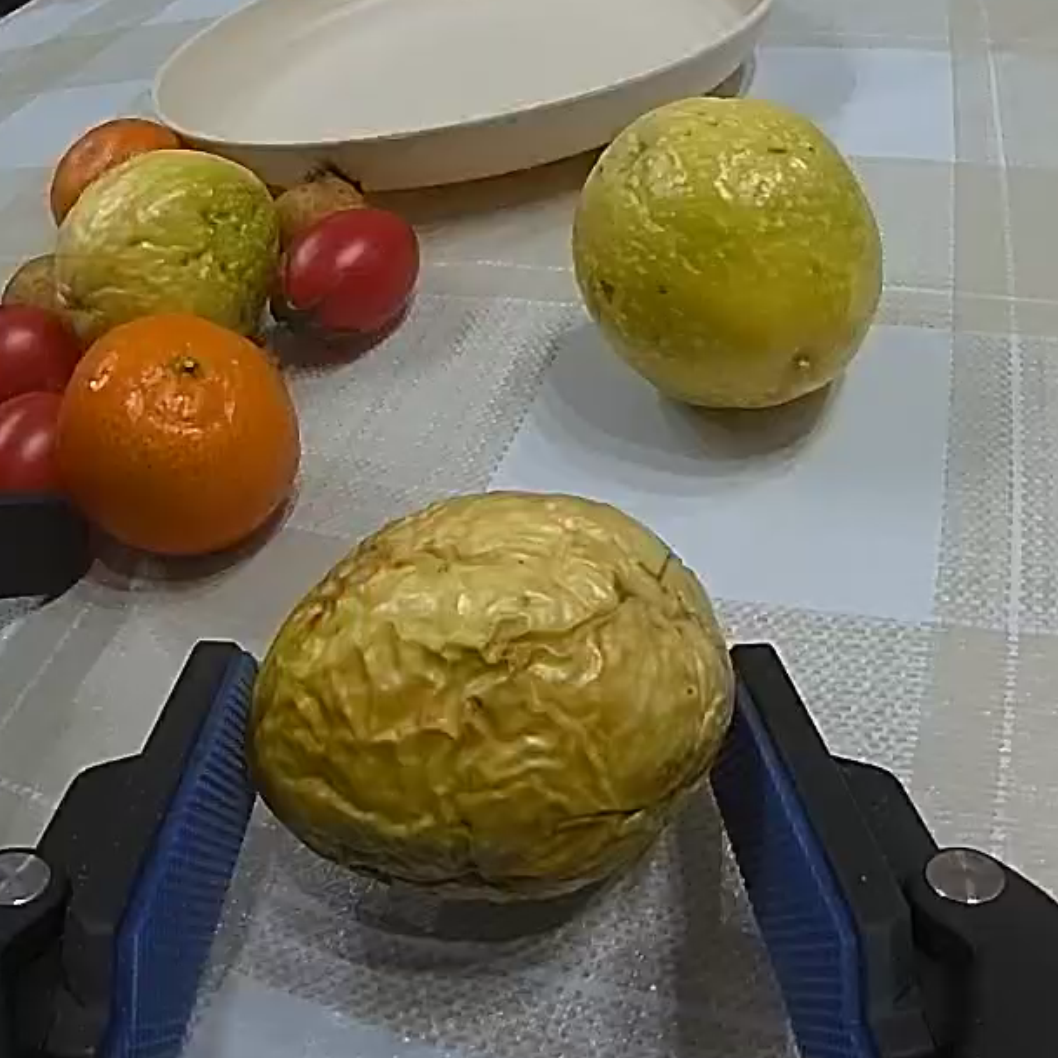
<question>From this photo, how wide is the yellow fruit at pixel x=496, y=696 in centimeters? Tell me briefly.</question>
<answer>I'd say 4.8 cm.</answer>
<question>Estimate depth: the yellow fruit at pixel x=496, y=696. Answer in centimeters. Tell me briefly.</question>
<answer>9.8 cm from the camera.</answer>
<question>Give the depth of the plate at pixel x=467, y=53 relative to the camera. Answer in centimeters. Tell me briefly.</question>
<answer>34.8 cm, roughly.</answer>
